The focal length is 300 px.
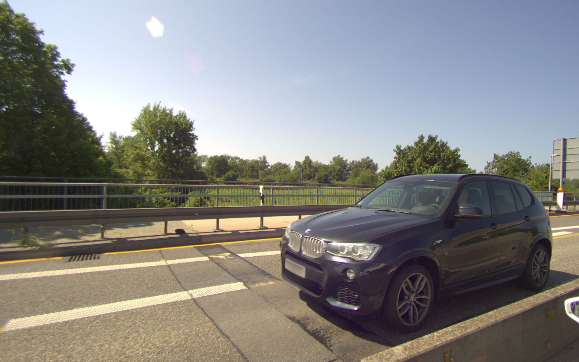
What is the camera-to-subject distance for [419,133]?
1145 inches

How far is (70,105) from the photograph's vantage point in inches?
439

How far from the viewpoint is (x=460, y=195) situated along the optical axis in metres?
5.72

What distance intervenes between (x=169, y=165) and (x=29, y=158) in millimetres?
41488

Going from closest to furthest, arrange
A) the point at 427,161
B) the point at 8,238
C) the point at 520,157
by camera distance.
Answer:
the point at 8,238, the point at 427,161, the point at 520,157

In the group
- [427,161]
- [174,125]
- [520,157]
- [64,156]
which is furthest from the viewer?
[174,125]

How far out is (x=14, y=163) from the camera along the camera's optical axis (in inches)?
377

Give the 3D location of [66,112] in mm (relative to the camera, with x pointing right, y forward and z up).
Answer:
(-8380, 11049, 2531)

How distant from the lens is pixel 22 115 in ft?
33.6

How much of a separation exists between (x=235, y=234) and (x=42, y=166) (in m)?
7.54

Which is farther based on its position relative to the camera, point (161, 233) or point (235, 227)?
point (235, 227)

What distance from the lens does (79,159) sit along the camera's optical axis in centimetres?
1109

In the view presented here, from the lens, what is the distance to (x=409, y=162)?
28970mm

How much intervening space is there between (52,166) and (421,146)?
2784 centimetres

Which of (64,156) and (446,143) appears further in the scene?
(446,143)

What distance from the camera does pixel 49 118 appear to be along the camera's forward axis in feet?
33.5

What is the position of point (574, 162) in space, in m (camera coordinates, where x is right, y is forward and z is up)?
(27.82, 29.25, 1.97)

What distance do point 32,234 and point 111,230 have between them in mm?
1560

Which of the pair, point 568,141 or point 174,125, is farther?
point 174,125

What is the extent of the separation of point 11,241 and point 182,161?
163 feet

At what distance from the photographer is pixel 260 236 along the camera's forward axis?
7924 mm

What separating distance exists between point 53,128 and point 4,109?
2492 mm

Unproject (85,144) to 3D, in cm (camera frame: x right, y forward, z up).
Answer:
(-762, 1095, 137)
